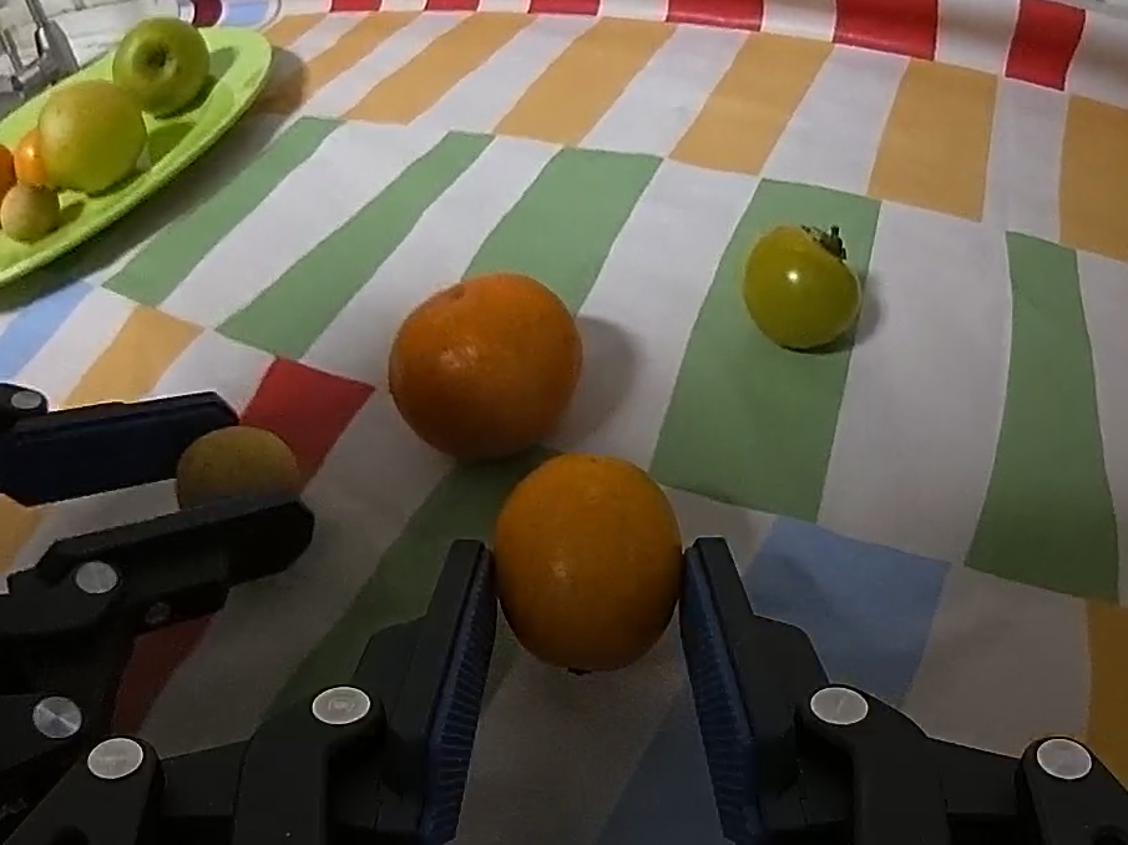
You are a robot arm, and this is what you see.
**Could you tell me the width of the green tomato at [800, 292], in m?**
The physical width of the green tomato at [800, 292] comes out to 0.028 metres.

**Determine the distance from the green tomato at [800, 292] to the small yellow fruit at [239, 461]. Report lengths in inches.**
The Euclidean distance from the green tomato at [800, 292] to the small yellow fruit at [239, 461] measures 5.0 inches.

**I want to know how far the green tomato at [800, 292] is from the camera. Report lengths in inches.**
From where the picture was taken, the green tomato at [800, 292] is about 6.7 inches away.

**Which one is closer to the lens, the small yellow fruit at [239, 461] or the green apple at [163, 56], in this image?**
Looking at the small yellow fruit at [239, 461] and the green apple at [163, 56], what sits nearer the lens is the small yellow fruit.

